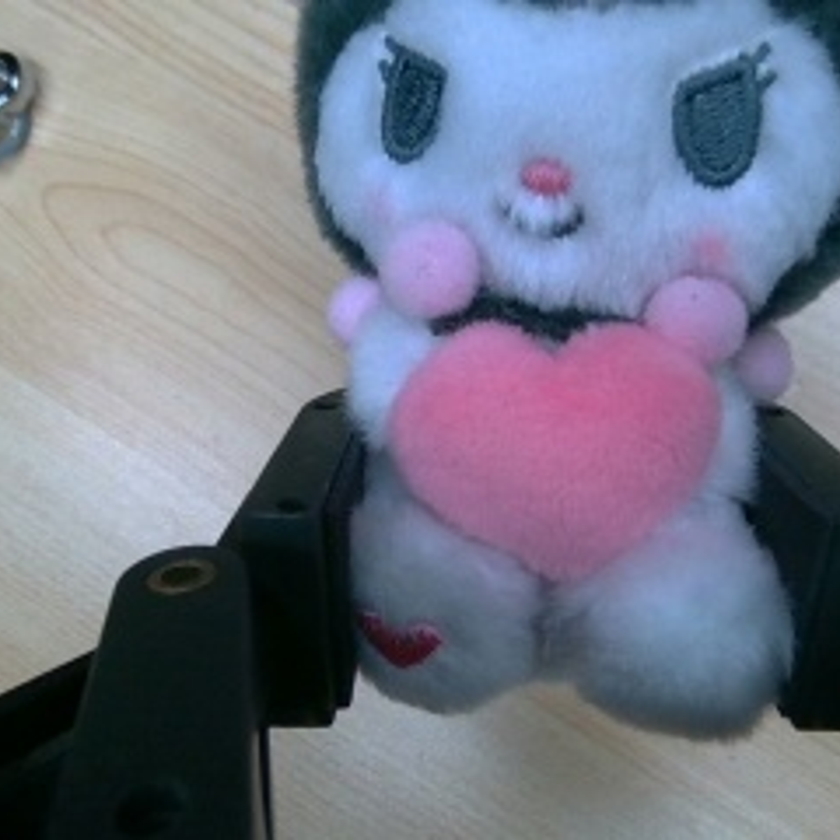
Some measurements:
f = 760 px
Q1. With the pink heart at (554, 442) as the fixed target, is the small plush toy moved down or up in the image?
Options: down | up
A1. down

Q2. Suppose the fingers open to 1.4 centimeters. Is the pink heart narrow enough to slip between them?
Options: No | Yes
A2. No

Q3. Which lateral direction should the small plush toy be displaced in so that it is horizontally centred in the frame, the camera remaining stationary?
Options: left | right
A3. left

